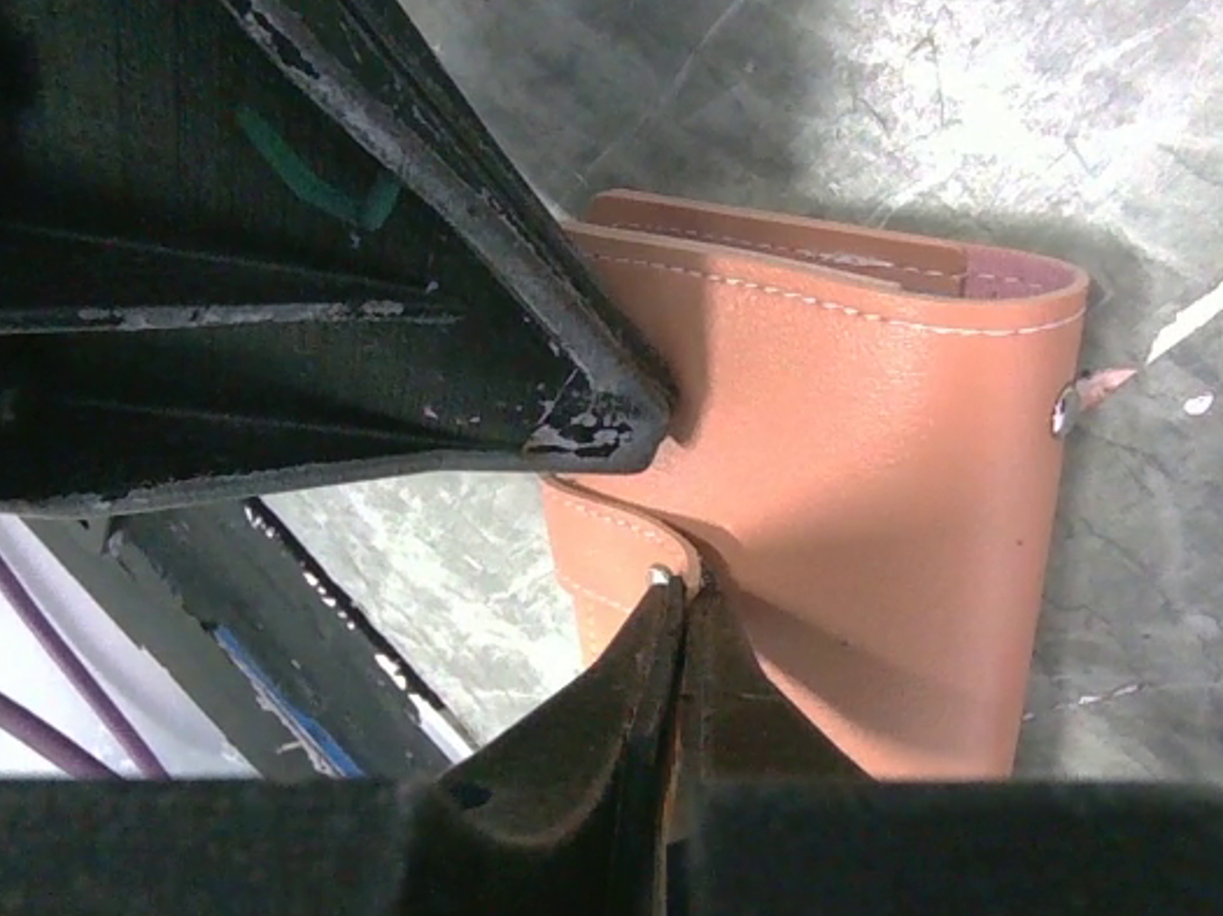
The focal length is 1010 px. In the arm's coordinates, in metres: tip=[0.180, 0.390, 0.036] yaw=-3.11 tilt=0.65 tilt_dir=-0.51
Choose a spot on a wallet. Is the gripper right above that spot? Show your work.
Wallet: at (844, 492)
Going straight down, the gripper lands at: (772, 530)
Offset right in the picture ≈ 0.020 m
Offset up in the picture ≈ 0.023 m
Picture right, in the arm's axes = (cos(yaw), sin(yaw)) = (cos(-3.11), sin(-3.11)) = (-1.000, -0.032)
Picture up, in the arm's axes = (-sin(yaw), cos(yaw)) = (0.032, -1.000)
Move = offset right × picture right + offset up × picture up = 0.020 × (-1.000, -0.032) + 0.023 × (0.032, -1.000) = (-0.019, -0.024) m
Goal = tip + move = (0.180, 0.390) + (-0.019, -0.024) = (0.161, 0.366) m
Distance to move = √((-0.019)² + (-0.024)²) = 0.031 m
Lined up (within 0.02 m)? 0.031 ≥ 0.02, so no
